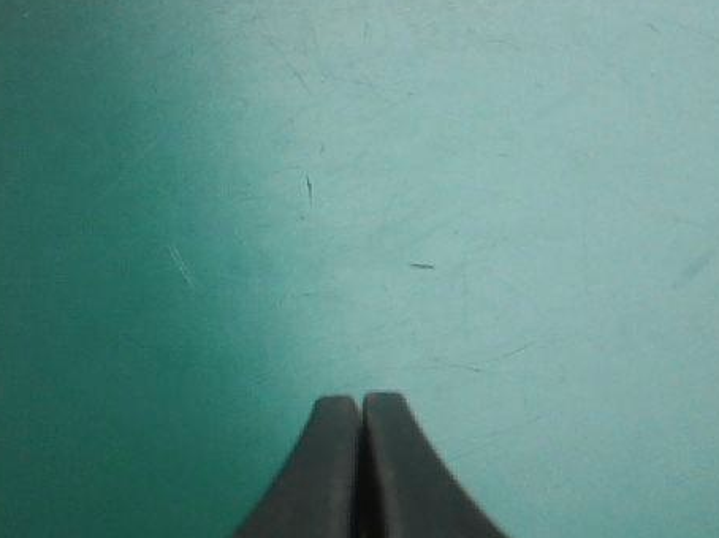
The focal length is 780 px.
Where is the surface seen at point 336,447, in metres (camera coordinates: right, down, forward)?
(-0.003, 0.022, 0.098)

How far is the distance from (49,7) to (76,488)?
6.98 inches

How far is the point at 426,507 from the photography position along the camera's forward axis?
84 mm

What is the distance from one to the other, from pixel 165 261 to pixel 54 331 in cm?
4.4

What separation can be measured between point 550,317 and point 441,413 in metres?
0.052

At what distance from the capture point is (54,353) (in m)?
0.268

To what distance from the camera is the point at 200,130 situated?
288 mm

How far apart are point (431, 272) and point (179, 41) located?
130mm

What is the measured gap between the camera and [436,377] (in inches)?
10.69

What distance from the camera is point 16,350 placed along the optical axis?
268mm

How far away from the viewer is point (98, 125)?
28.7cm

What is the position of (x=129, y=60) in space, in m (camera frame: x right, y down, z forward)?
(-0.087, -0.079, 0.293)

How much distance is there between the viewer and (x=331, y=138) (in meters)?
0.290

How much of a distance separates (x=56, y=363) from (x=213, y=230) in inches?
2.73

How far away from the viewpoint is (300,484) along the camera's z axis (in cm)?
9.0

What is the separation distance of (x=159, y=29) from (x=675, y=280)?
0.213 meters

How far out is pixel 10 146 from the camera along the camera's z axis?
28.4 cm

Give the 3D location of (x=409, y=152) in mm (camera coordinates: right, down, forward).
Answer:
(19, -43, 290)
